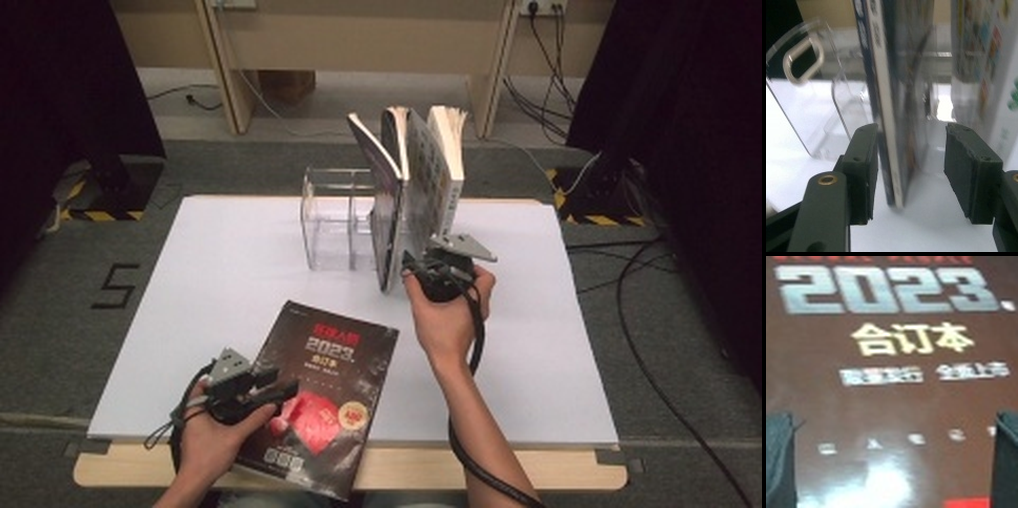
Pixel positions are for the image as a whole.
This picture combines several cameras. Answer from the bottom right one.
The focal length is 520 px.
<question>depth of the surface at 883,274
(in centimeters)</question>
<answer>about 18.8 centimeters</answer>
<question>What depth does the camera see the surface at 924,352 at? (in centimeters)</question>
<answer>about 16.8 centimeters</answer>
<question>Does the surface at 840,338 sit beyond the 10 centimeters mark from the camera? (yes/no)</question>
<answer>yes</answer>
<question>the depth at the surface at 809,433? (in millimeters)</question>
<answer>about 136 millimeters</answer>
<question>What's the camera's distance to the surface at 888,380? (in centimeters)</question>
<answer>about 15.6 centimeters</answer>
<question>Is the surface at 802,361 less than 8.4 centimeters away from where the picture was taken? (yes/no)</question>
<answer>no</answer>
